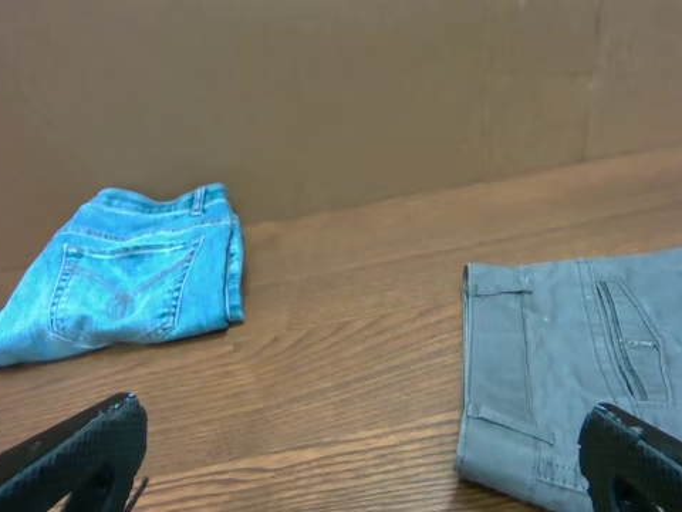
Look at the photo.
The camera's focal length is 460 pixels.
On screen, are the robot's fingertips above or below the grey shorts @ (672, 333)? Below
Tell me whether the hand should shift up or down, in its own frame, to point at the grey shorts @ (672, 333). down
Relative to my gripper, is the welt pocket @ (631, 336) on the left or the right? right
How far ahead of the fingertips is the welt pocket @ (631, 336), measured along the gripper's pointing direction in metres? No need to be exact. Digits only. 0.21
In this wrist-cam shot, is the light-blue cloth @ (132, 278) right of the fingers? Nope
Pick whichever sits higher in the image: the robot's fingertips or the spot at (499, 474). The robot's fingertips
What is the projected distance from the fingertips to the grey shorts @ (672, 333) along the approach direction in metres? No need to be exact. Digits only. 0.21
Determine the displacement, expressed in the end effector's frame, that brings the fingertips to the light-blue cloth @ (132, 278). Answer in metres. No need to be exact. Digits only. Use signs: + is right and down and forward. -0.23, 0.15, 0.33
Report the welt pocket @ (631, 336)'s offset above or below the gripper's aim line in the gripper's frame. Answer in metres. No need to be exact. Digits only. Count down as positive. 0.13
